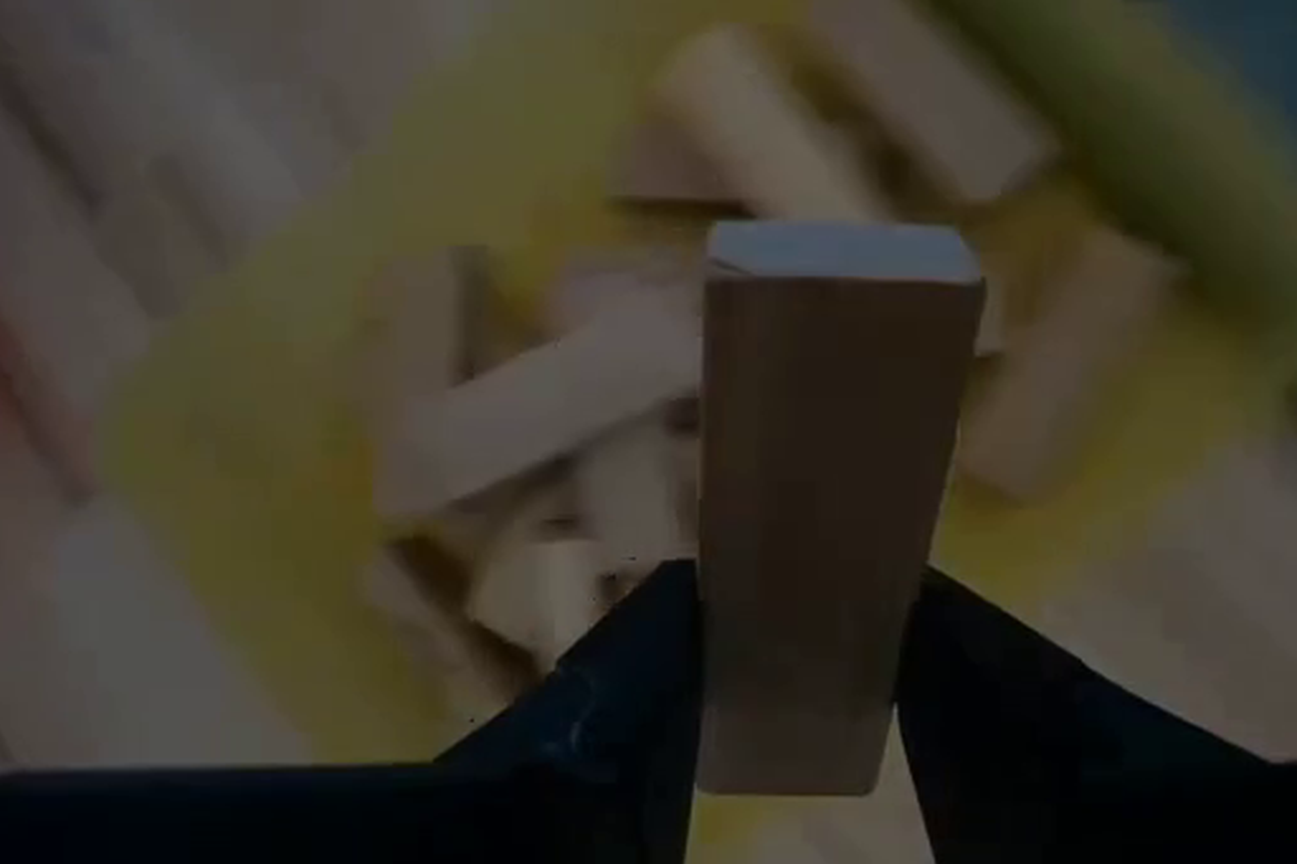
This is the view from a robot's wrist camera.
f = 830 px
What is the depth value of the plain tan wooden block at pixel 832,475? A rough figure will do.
About 0.08 meters.
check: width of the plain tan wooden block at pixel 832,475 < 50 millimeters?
Yes.
